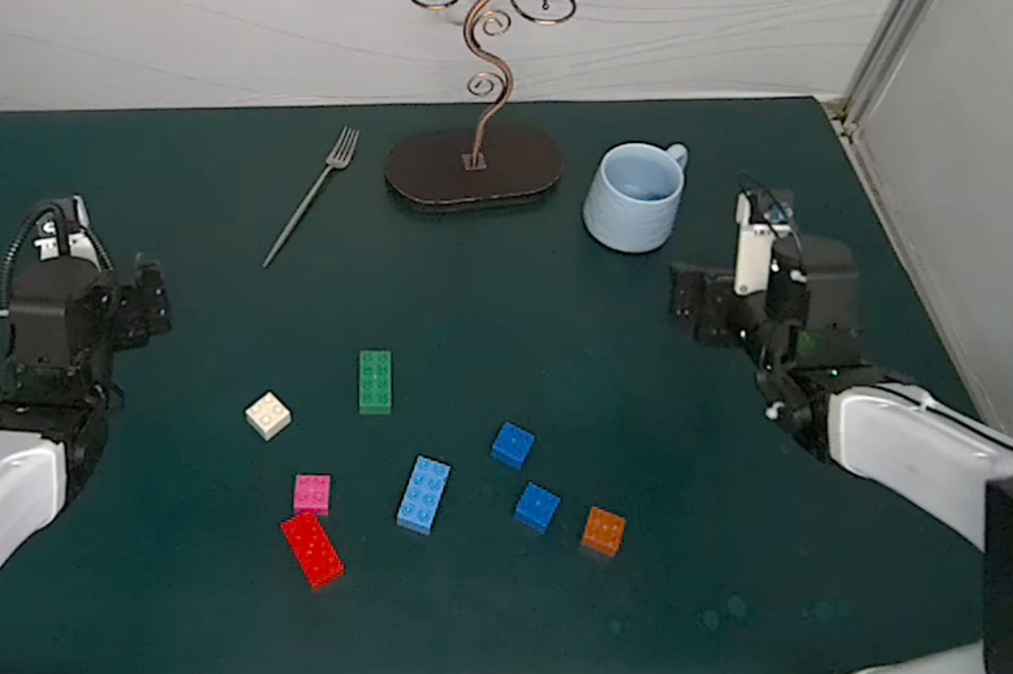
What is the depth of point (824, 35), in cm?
118.0
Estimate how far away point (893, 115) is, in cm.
122.3
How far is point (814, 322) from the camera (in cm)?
71.9
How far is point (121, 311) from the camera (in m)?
0.807
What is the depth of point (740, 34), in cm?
118.1
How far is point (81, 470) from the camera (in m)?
0.659
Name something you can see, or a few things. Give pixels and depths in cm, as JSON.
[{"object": "blue square lego brick", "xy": [513, 444], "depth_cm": 92.7}, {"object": "brown metal mug tree", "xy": [453, 167], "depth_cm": 116.8}, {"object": "silver metal fork", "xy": [344, 148], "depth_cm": 119.3}, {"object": "green long lego brick", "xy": [374, 366], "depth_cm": 99.2}]
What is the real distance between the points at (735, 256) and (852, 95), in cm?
54.0
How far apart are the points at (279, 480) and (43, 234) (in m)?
0.340
